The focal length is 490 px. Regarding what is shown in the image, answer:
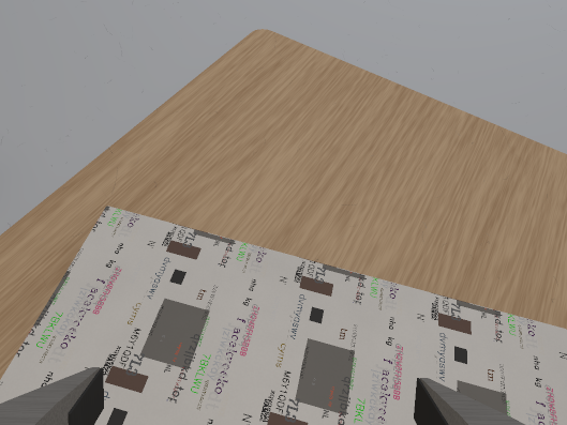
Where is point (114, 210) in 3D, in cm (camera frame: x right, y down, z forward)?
(-8.8, -0.1, 25.4)

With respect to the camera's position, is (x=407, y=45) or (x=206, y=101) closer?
(x=206, y=101)

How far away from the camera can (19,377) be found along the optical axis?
195 mm

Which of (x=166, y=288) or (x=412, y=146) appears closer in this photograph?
(x=166, y=288)

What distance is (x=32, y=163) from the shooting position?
0.934 feet

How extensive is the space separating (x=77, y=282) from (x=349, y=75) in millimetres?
253

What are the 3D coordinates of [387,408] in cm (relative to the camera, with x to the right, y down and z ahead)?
(4.4, 8.3, 20.9)

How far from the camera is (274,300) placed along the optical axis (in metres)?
0.234

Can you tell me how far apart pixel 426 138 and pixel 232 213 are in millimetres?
152

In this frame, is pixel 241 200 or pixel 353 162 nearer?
pixel 241 200

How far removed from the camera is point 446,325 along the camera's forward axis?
239 mm

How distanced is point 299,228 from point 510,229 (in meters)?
0.129

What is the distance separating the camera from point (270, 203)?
0.287 metres

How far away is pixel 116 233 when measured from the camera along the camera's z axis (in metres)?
0.245

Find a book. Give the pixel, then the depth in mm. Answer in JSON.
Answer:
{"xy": [273, 358], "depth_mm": 216}

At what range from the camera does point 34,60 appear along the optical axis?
345mm

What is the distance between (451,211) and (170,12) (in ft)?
0.908

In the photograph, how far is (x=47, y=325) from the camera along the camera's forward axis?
21.0 cm
